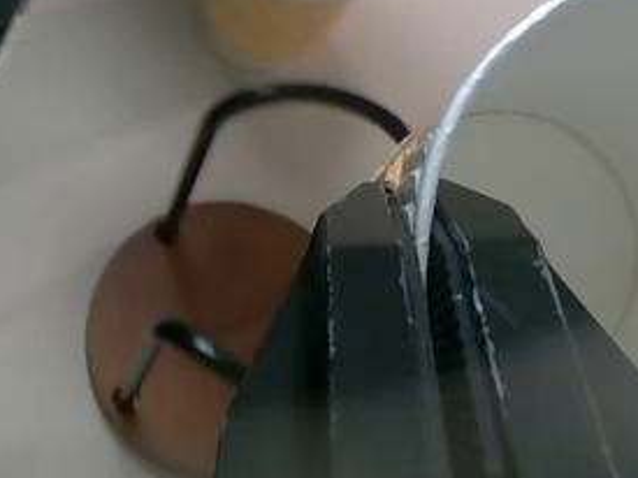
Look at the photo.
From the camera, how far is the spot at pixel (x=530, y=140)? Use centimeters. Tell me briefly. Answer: Approximately 14.3 cm.
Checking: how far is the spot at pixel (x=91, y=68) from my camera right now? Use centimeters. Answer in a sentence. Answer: Its depth is about 37.0 cm.
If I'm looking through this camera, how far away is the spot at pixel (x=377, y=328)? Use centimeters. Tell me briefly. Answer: Somewhere near 6.8 cm.
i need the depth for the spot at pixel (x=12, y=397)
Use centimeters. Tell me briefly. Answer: Approximately 32.2 cm.
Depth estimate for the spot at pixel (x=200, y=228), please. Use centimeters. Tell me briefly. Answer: Looks like 35.6 cm.
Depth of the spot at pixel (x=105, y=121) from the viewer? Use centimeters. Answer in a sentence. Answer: The depth is 36.5 cm.
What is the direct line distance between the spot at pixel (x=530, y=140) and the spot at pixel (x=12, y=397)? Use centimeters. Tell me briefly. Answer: Straight line: 23.7 cm.
